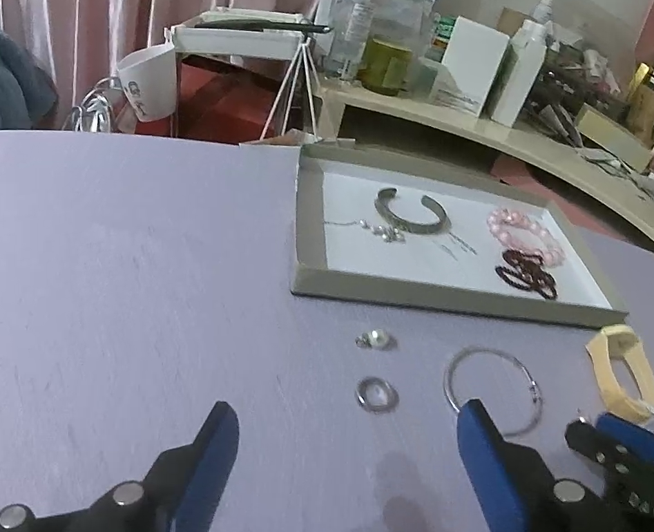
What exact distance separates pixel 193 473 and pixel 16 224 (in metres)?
0.315

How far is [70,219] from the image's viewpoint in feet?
0.975

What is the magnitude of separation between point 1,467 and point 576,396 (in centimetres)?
36.4

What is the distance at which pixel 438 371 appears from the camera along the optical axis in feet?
0.836

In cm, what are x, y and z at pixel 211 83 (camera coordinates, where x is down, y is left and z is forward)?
(-34.1, 21.6, 72.1)

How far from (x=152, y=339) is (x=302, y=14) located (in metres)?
0.939

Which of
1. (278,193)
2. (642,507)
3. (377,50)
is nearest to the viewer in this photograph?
(642,507)

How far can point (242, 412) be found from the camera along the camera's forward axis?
0.208 metres

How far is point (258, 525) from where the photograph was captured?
0.536 ft

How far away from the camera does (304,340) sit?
0.835 ft

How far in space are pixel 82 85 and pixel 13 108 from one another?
7.98 inches

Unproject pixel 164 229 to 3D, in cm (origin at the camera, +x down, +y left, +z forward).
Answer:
(-2.9, 12.5, 30.8)

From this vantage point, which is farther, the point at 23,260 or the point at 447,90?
the point at 447,90

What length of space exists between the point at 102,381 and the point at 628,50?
1.431 m

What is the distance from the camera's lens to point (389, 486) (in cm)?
19.0

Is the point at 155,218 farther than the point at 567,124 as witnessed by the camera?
No

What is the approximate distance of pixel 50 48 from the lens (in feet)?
2.705

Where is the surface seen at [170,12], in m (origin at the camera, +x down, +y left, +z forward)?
(-0.614, 0.377, 0.838)

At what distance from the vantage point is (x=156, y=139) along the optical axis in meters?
0.419

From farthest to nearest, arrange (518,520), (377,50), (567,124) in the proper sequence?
(567,124), (377,50), (518,520)

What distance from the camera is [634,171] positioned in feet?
2.694

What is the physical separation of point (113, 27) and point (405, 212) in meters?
0.898
